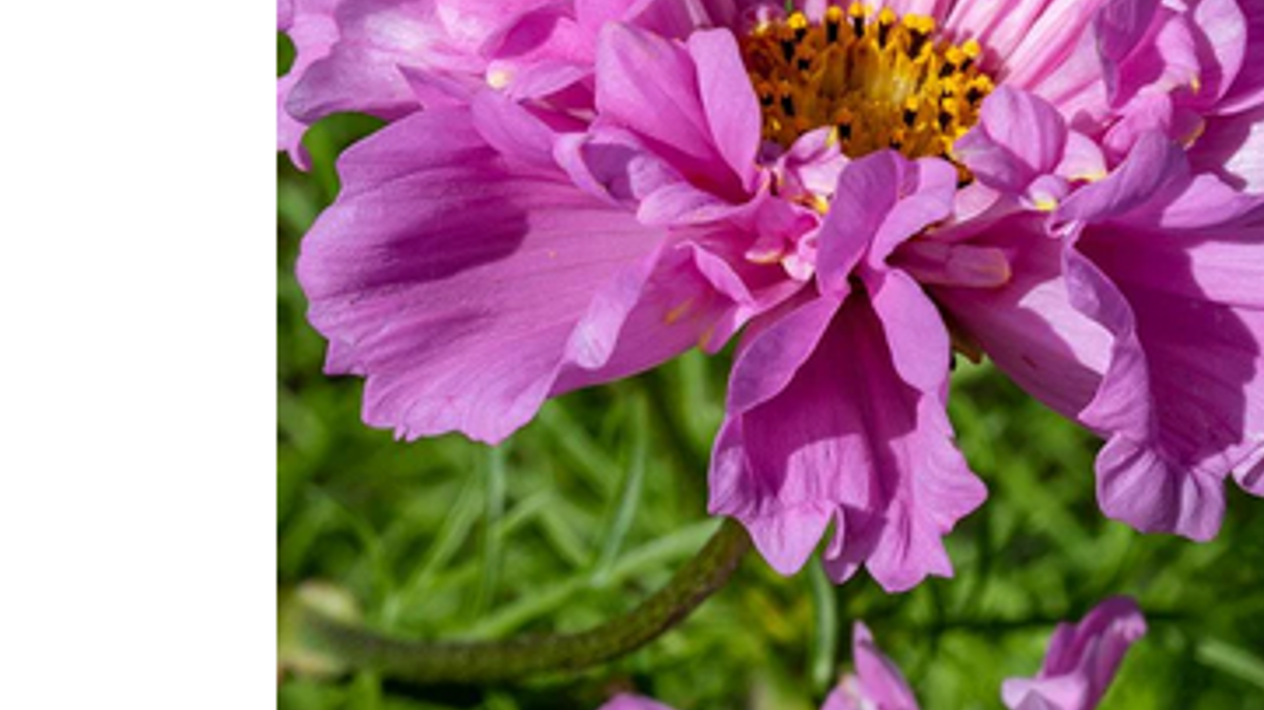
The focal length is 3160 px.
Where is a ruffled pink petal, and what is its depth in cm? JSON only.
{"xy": [484, 285], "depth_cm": 19.5}
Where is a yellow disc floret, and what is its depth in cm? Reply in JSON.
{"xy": [866, 82], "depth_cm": 22.0}
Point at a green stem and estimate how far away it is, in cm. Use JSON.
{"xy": [526, 648], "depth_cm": 23.2}
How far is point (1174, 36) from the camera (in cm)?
19.7
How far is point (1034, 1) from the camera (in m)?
0.213
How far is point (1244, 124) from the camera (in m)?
0.201
